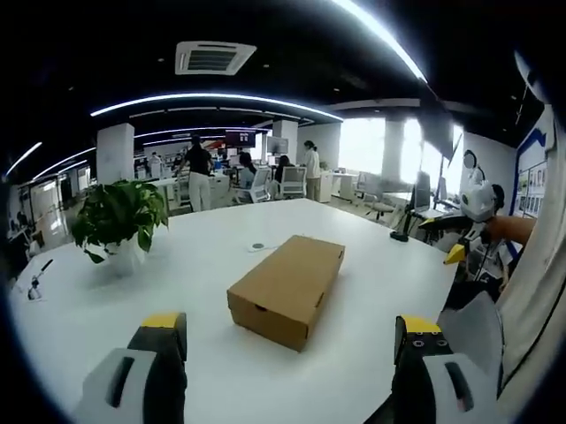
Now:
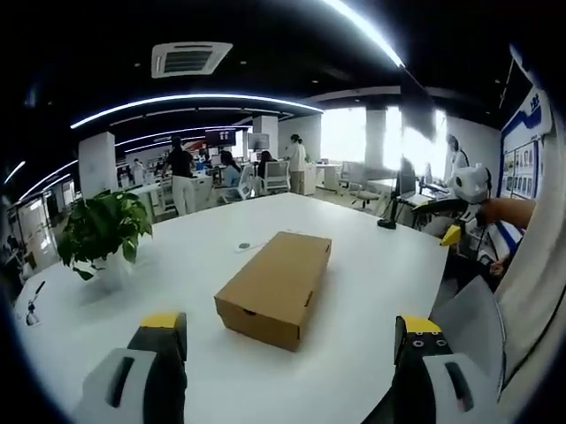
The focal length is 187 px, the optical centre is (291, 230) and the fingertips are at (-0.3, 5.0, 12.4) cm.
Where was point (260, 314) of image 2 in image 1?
[271, 310]
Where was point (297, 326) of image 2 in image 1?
[306, 325]
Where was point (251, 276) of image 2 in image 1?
[265, 275]
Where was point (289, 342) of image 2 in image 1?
[296, 341]
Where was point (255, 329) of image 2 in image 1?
[263, 326]
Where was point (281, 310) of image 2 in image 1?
[292, 309]
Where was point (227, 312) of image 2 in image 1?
[238, 307]
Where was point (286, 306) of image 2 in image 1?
[297, 305]
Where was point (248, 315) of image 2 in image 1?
[259, 311]
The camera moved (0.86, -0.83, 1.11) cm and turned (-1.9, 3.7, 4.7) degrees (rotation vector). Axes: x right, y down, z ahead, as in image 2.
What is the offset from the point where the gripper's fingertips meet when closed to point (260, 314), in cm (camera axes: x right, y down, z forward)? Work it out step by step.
In image 1: (271, 310)
Lens distortion: small
With the camera's turn undone = (271, 310) rotated by (1.9, -3.7, -4.7) degrees = (265, 305)
Disparity in y = 305 − 314 = -9 px, too small to triangulate
Depth ≈ 26.4 cm
Right of the camera ≈ -4.8 cm
Down from the camera ≈ 12.8 cm
From the fingertips = (right, down, depth) − fingertips = (-4.8, 12.8, 26.4) − (-0.3, 5.0, 12.4) = (-4.5, 7.8, 14.0) cm
Between the fingers? no
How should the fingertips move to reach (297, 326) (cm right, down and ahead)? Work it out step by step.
In image 1: (306, 325)
Lens distortion: small
With the camera's turn undone = (306, 325) rotated by (1.9, -3.7, -4.7) degrees = (301, 316)
Disparity in y = 316 − 326 = -10 px
Pixels from centre = 316 − 230 = 86 px
Depth = (focal length × move down − pixels from centre × move ahead) ÷ disparity = (187 × (-0.83) − 86 × 1.11) ÷ (-10) = (-155.21 − 95.46) ÷ (-10) = -250.67 ÷ (-10) = 25.1 cm
Right of the camera ≈ 0.9 cm
Down from the camera ≈ 14.2 cm
From the fingertips = (right, down, depth) − fingertips = (0.9, 14.2, 25.1) − (-0.3, 5.0, 12.4) = (1.2, 9.2, 12.7) cm
Between the fingers? no
